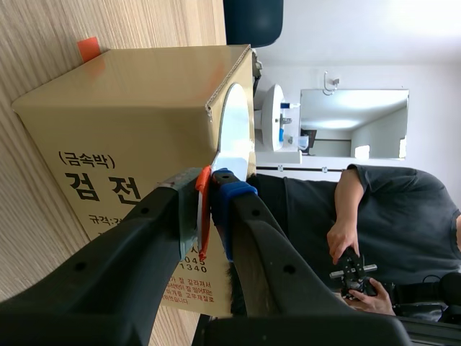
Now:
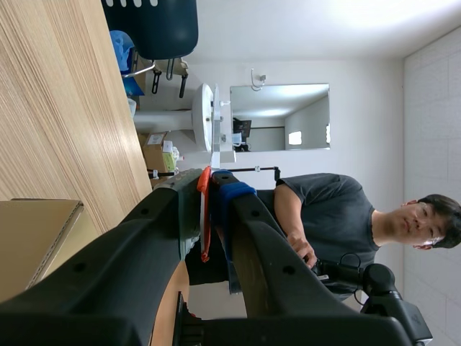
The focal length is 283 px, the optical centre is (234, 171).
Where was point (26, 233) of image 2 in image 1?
[218, 53]
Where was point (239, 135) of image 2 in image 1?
[306, 138]
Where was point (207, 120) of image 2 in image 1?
[276, 120]
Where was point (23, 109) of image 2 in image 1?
[173, 29]
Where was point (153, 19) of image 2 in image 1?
[243, 10]
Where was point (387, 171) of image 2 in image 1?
out of view
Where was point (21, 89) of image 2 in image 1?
[173, 13]
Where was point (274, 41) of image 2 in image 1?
[351, 43]
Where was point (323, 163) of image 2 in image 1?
hidden
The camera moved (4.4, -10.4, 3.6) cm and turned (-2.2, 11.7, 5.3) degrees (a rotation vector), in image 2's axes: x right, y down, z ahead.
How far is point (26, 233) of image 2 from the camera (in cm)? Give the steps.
Same point in image 1: (218, 53)
Lens distortion: small
Corrected for the turn = (218, 53) rotated by (2.2, -11.7, -5.3) degrees = (146, 40)
Parallax in y = 40 - 233 = -193 px
Pixels from centre = 40 - 171 = -131 px
Depth = (focal length * move down - pixels from centre * move ahead) / parallax = (283 * (-10.4) - (-131) * 3.6) / (-193) = (-2943.2 - (-471.6)) / (-193) = -2471.6 / (-193) = 12.8 cm
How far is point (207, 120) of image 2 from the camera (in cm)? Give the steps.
Same point in image 1: (276, 120)
Lens distortion: small
Corrected for the turn = (276, 120) rotated by (2.2, -11.7, -5.3) degrees = (213, 108)
Parallax in y = 108 - 120 = -12 px
Pixels from centre = 108 - 171 = -63 px
Depth = (focal length * move down - pixels from centre * move ahead) / parallax = (283 * (-10.4) - (-63) * 3.6) / (-12) = (-2943.2 - (-226.8)) / (-12) = -2716.4 / (-12) = 226.4 cm
